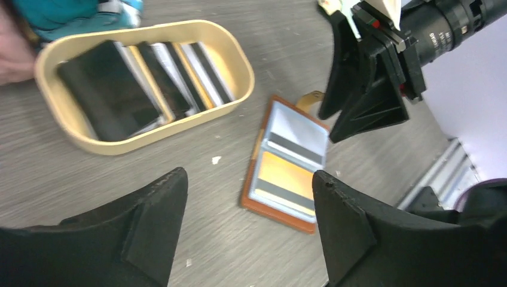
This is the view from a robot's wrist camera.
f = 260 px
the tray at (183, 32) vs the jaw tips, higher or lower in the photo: Higher.
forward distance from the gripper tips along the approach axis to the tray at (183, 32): 19 cm.
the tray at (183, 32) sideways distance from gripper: Left 7 cm.
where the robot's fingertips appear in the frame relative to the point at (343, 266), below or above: Above.
